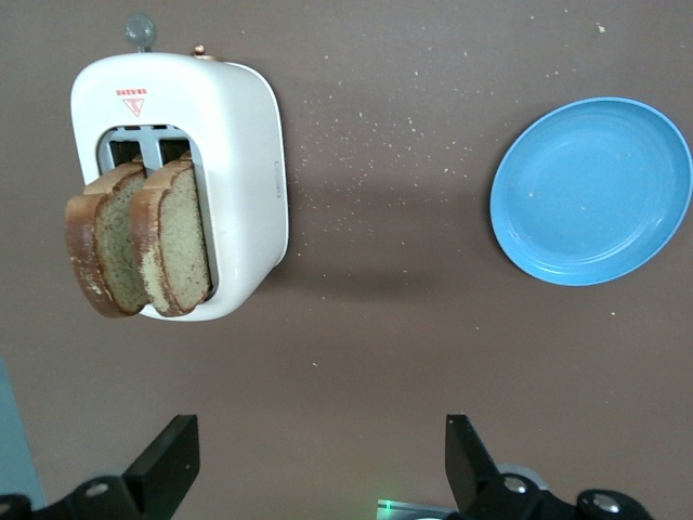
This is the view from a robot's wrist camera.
Would the gripper have to move left or right to meet the blue plate @ [590, 192]? Tell me briefly. Easy: right.
Compute the lateral displacement of the bread slice @ [97, 213] from the center of the fingertips. Tell me briefly. About 6.3 inches to the left.
tcp to the bread slice @ [97, 213] along the approach axis, how far
Tell me briefly. Around 4.9 inches forward.
For the gripper to line up with the blue plate @ [590, 192], what vertical move in the gripper's own frame is needed? Answer in a sentence. Go 4.5 inches up.
